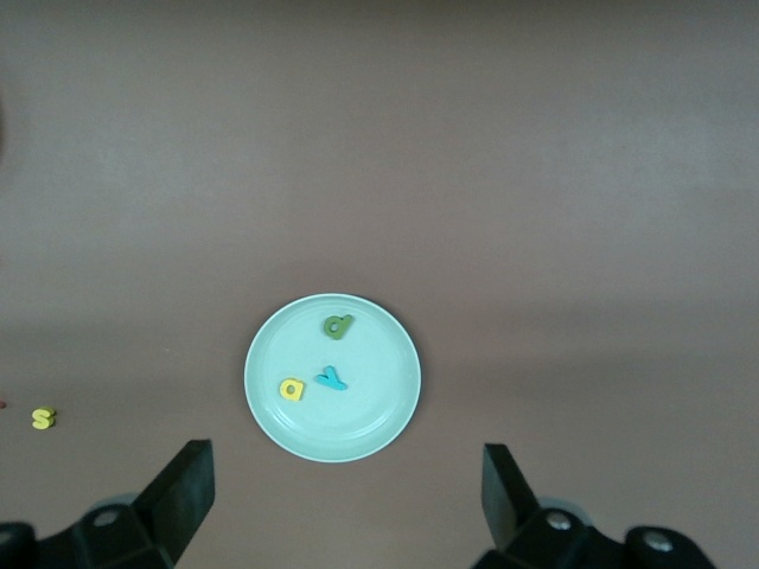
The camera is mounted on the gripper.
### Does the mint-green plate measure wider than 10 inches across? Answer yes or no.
no

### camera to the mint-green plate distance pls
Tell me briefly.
About 21.5 inches from the camera.

